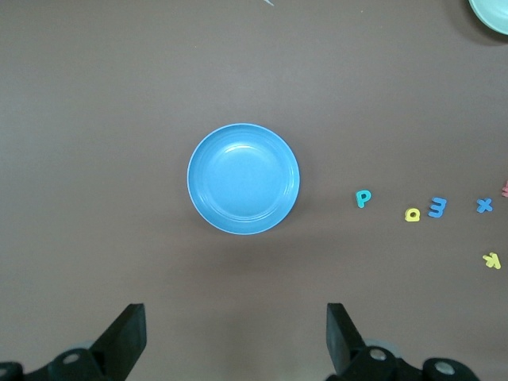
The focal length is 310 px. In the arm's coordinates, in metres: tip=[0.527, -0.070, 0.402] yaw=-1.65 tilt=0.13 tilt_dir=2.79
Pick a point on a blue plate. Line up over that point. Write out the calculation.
Blue plate: at (242, 172)
Where the gripper would land: (258, 181)
Offset right in the picture ~ -0.028 m
Offset up in the picture ~ 0.017 m
Picture right, in the arm's axes = (cos(yaw), sin(yaw)) = (cos(-1.65), sin(-1.65)) = (-0.079, -0.997)
Picture up, in the arm's axes = (-sin(yaw), cos(yaw)) = (0.997, -0.079)
Move = offset right * picture right + offset up * picture up = -0.028 * (-0.079, -0.997) + 0.017 * (0.997, -0.079) = (0.019, 0.027) m
New position = tip + move = (0.527, -0.070) + (0.019, 0.027) = (0.546, -0.043) m
Distance to move = sqrt(0.019**2 + 0.027**2) = 0.033 m
Lined up already (within 0.02 m)? 0.033 >= 0.02, so no
